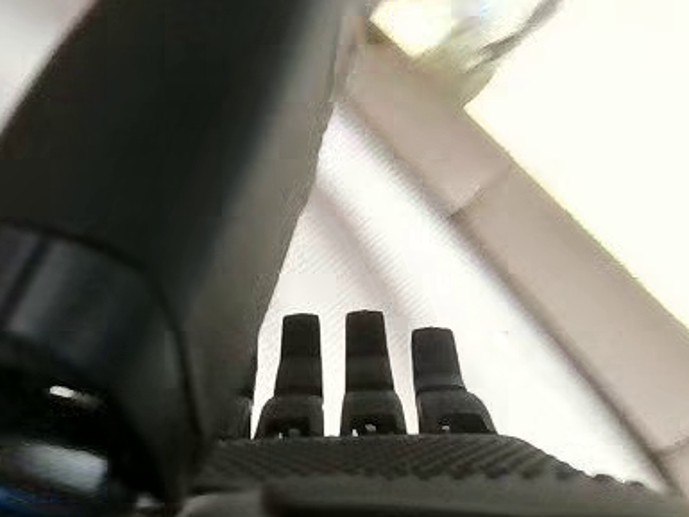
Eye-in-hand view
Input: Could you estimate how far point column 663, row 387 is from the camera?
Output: It's roughly 18.3 in from the lens.
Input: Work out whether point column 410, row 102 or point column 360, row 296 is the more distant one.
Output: My answer is point column 410, row 102.
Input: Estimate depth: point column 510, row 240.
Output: Around 18.3 in.
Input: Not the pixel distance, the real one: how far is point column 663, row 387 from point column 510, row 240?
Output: They're about 6.8 in apart.
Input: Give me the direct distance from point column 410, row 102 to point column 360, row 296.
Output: My estimate is 8.6 in.
